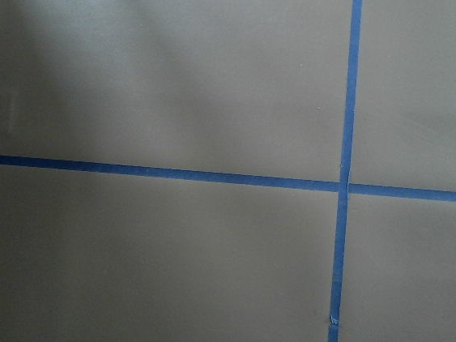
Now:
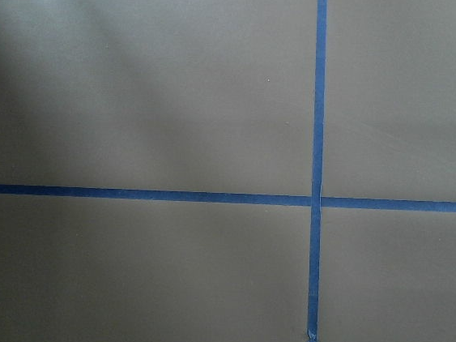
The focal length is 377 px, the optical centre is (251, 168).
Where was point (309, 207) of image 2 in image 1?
[337, 193]
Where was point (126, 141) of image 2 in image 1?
[156, 119]
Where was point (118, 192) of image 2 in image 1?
[145, 170]
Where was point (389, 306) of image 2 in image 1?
[413, 295]
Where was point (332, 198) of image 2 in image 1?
[360, 184]
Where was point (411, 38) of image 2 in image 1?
[444, 30]
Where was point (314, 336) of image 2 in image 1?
[336, 321]
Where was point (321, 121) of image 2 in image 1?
[352, 108]
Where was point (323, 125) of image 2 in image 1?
[354, 112]
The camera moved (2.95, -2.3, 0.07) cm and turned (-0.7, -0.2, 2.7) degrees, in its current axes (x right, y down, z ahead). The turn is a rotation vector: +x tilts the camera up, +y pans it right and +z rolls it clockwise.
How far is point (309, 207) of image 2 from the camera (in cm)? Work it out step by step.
In image 1: (337, 193)
Lens distortion: small
Without the rotation = (337, 193) rotated by (0.7, 0.2, -2.7) degrees = (339, 184)
Shift in x = 339 - 309 = 30 px
Pixels from centre = 339 - 251 = 88 px
Depth = (focal length * move right - pixels from centre * move ahead) / shift = (377 * 2.95 - 88 * 0.07) / 30 = (1112.15 - 6.16) / 30 = 1105.99 / 30 = 36.9 cm
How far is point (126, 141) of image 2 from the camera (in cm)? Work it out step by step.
In image 1: (156, 119)
Lens distortion: small
Without the rotation = (156, 119) rotated by (0.7, 0.2, -2.7) degrees = (155, 119)
Shift in x = 155 - 126 = 29 px
Pixels from centre = 155 - 251 = -96 px
Depth = (focal length * move right - pixels from centre * move ahead) / shift = (377 * 2.95 - (-96) * 0.07) / 29 = (1112.15 - (-6.72)) / 29 = 1118.87 / 29 = 38.6 cm
